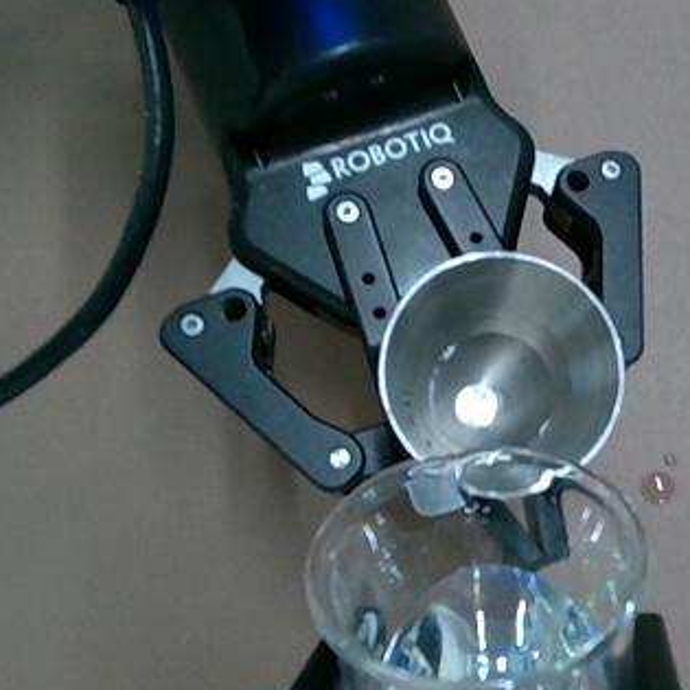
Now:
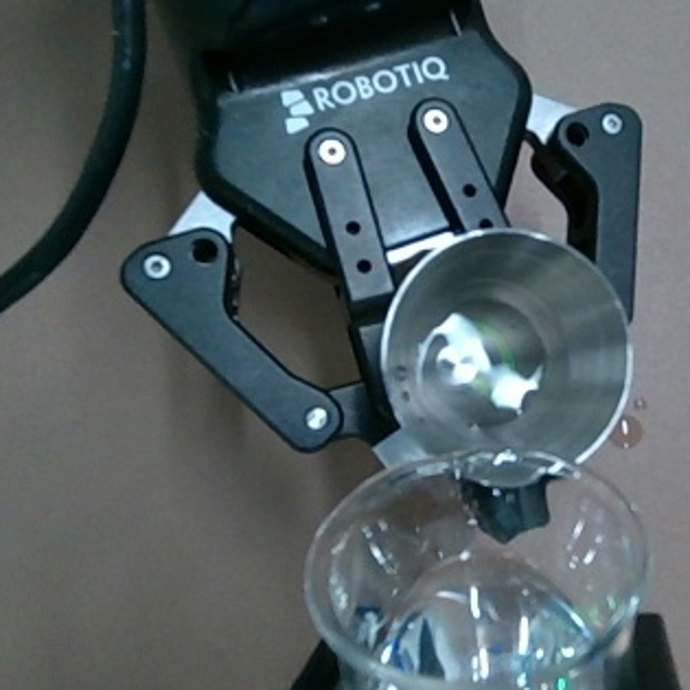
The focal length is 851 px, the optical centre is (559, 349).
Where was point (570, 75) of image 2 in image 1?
[578, 156]
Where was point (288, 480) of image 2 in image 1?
hidden
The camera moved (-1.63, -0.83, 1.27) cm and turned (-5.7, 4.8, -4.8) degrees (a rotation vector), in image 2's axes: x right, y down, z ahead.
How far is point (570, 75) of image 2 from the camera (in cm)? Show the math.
Match in image 1: (578, 156)
Lens distortion: small
Corrected for the turn = (578, 156) rotated by (5.7, -4.8, 4.8) degrees = (526, 64)
Shift in x = 526 - 570 = -44 px
Pixels from centre = 526 - 559 = -33 px
Depth = (focal length * move right - pixels from centre * move ahead) / shift = (851 * (-1.63) - (-33) * 1.27) / (-44) = (-1387.13 - (-41.91)) / (-44) = -1345.22 / (-44) = 30.6 cm
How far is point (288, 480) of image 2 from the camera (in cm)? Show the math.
Match in image 1: hidden, so can't triangulate
Depth by eye ~ 28.5 cm
